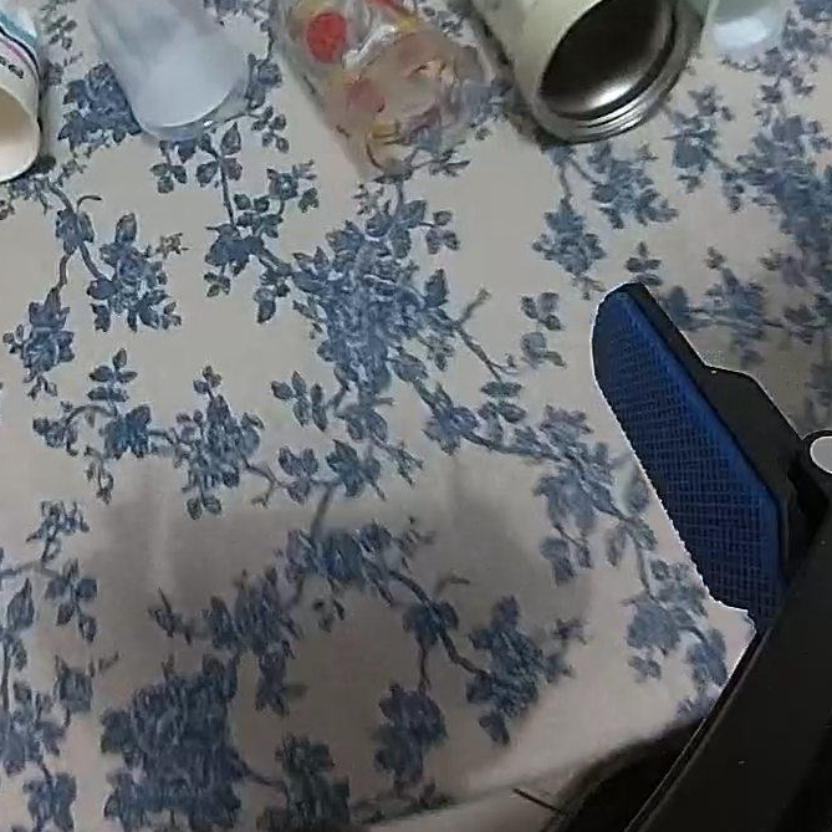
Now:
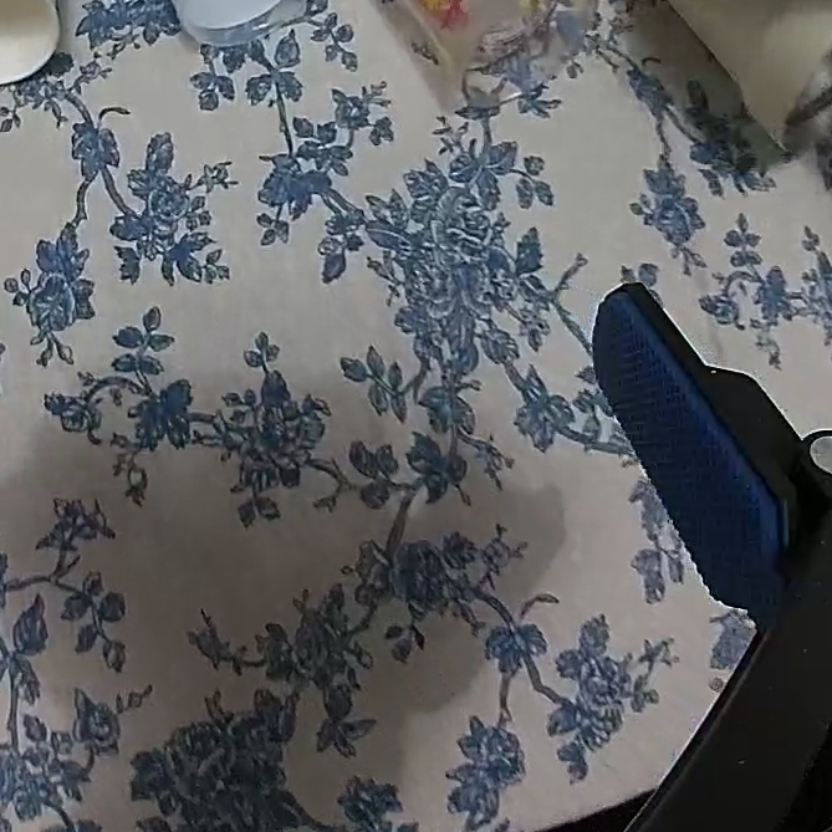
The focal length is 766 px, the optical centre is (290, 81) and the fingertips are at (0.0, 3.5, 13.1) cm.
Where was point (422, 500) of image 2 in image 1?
[341, 495]
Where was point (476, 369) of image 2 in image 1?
[389, 388]
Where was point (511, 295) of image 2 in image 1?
[420, 326]
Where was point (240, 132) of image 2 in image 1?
[191, 208]
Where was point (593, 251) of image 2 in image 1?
[495, 285]
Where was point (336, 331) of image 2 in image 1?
[268, 361]
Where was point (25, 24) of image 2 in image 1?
[14, 133]
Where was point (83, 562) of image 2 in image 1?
[64, 552]
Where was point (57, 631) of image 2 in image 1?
[42, 609]
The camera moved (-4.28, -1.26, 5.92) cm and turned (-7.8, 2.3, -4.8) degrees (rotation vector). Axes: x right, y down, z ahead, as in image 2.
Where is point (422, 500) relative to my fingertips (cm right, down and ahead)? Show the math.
Same point in image 1: (341, 495)
Lens distortion: too large to triangulate
Estimated depth: about 20.5 cm
Right of the camera: about 4.0 cm
Down from the camera: about 12.7 cm
From the fingertips = (right, down, depth) - fingertips = (4.0, 12.7, 20.5) - (0.0, 3.5, 13.1) = (4.0, 9.2, 7.4) cm
Between the fingers? no
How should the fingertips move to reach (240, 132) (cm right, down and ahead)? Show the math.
Same point in image 1: (191, 208)
Lens distortion: small
Without the rotation = (191, 208) rotated by (7.8, -2.3, 4.8) degrees = (155, 93)
Shift in x = 155 - 240 = -85 px
Pixels from centre = 155 - 290 = -135 px
Depth = (focal length * move right - pixels from centre * move ahead) / shift = (766 * (-4.28) - (-135) * 5.92) / (-85) = (-3278.48 - (-799.2)) / (-85) = -2479.28 / (-85) = 29.2 cm
Right of the camera = (x - centre x) * depth / focal length = (240 - 290) * 29.2 / 766 = -1.9 cm
Down from the camera = (y - centre y) * depth / focal length = (132 - 81) * 29.2 / 766 = 1.9 cm
From the fingertips = (right, down, depth) - fingertips = (-1.9, 1.9, 29.2) - (0.0, 3.5, 13.1) = (-1.9, -1.6, 16.1) cm
Between the fingers? no
